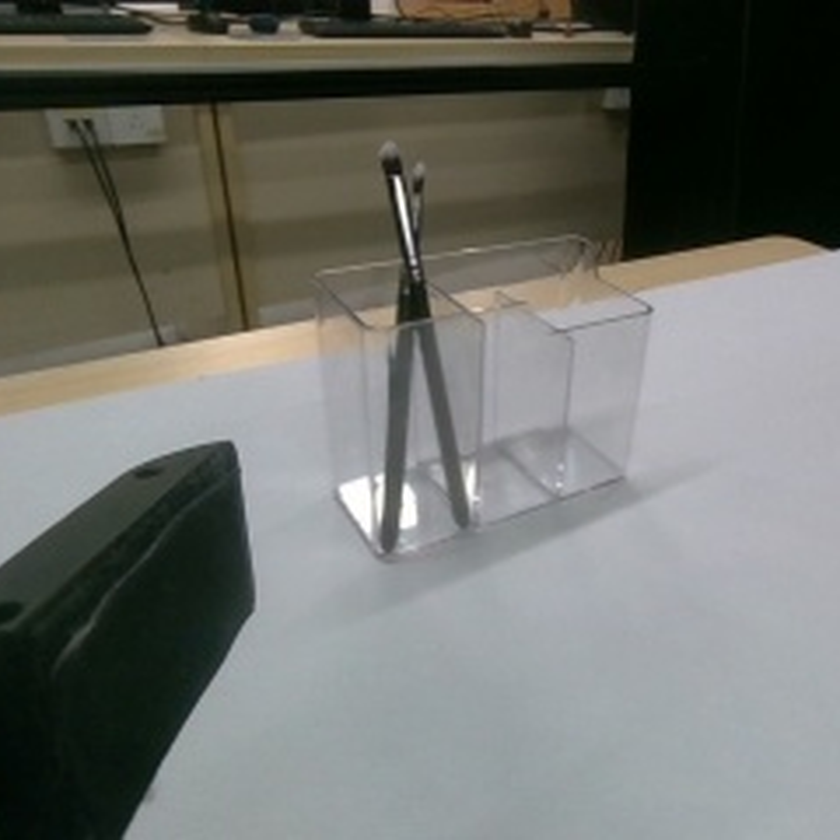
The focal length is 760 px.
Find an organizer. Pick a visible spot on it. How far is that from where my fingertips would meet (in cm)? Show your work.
Where the fingertips would meet: at (591, 470), depth ~ 11.4 cm
Organizer: at (533, 337), depth ~ 28.6 cm
Forward = object depth - fingertip depth = 28.6 - 11.4 = 17.2 cm
Right of the fingertips ~ -0.7 cm
Down from the fingertips ~ -3.8 cm
Total distance = sqrt(forward**2 + right**2 + down**2) = sqrt(17.2**2 + (-0.7)**2 + (-3.8)**2) = 17.6 cm
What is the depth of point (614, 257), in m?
2.10
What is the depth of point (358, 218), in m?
1.60
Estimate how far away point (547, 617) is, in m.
0.28
